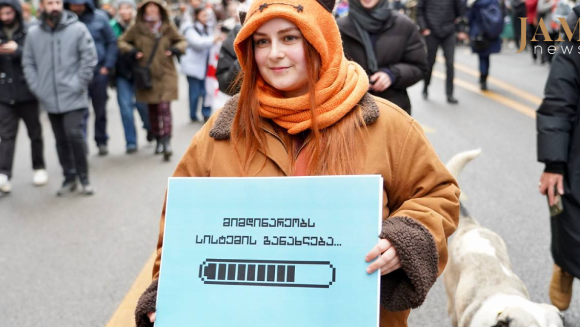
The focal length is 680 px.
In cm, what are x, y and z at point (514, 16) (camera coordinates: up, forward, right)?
(461, 2142, 707)

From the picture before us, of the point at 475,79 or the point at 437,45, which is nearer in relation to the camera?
the point at 437,45

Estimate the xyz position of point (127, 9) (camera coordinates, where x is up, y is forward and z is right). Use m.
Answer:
(2.29, 10.22, -2.41)

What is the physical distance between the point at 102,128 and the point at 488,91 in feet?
23.7

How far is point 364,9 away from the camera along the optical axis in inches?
187

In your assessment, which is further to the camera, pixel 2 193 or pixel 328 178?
pixel 2 193

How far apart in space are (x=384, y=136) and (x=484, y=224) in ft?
12.7

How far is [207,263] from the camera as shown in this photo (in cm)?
200

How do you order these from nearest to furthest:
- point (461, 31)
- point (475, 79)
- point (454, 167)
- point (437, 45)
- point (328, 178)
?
point (328, 178) → point (454, 167) → point (437, 45) → point (475, 79) → point (461, 31)

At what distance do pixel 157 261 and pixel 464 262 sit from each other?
6.78ft

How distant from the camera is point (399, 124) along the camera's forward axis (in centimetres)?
211

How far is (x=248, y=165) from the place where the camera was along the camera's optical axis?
6.96 feet

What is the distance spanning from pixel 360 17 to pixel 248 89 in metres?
2.72

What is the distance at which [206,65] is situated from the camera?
1102 centimetres

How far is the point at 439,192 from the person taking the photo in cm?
205

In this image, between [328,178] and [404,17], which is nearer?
[328,178]

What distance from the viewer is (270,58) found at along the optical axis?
82.6 inches

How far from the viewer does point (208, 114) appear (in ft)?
37.3

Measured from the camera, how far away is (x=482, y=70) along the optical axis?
12.8 m

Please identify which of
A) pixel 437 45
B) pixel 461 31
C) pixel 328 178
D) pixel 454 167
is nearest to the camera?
pixel 328 178

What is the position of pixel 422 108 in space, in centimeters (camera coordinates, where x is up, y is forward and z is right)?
(90, 1128, 218)

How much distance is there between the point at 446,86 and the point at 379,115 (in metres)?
10.2

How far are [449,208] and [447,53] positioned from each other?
10.0 metres
